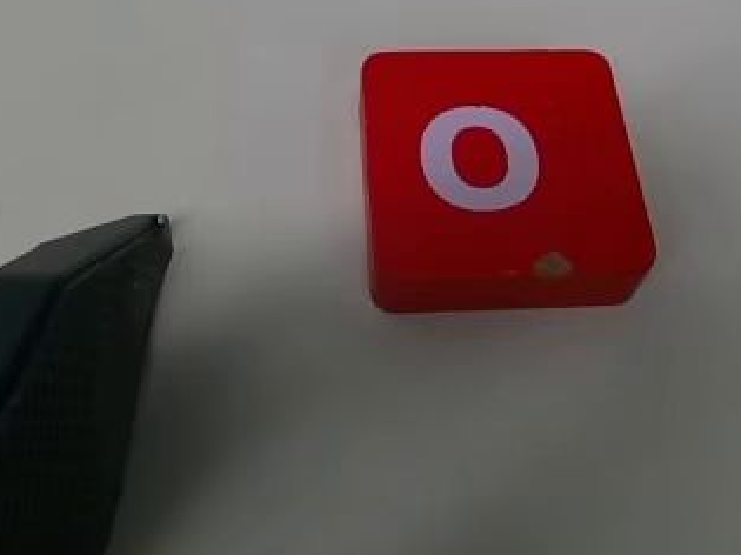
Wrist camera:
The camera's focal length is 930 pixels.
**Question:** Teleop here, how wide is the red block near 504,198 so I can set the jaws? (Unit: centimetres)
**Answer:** Around 3.2 centimetres.

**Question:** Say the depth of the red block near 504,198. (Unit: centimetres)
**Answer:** Around 10.7 centimetres.

